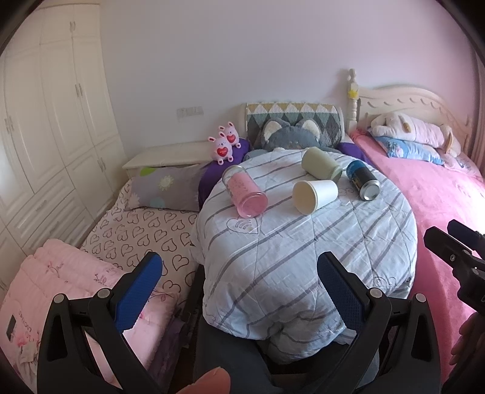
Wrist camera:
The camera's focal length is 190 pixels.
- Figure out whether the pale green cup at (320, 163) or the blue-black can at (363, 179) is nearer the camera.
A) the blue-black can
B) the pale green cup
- A)
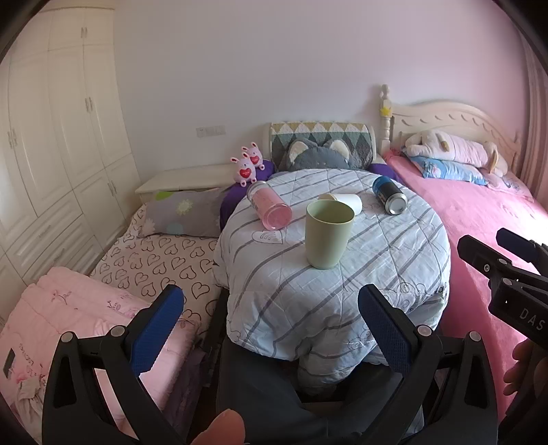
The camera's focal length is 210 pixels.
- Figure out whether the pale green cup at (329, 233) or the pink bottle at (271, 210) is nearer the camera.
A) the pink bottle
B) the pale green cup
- B)
